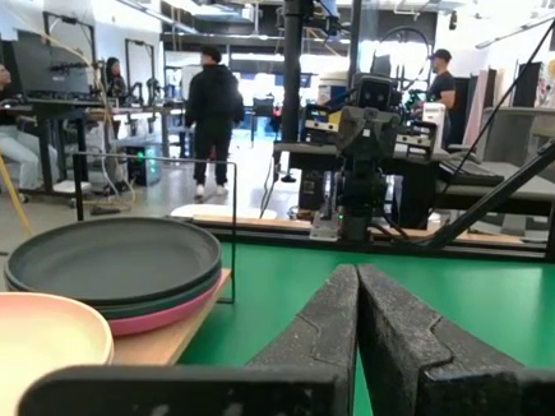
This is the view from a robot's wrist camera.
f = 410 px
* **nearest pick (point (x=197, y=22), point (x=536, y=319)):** point (x=536, y=319)
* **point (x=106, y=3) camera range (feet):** 15.9
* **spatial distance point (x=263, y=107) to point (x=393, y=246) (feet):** 13.2
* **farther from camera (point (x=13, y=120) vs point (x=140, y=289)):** point (x=13, y=120)
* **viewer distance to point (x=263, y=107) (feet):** 14.9
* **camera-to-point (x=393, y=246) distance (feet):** 2.3
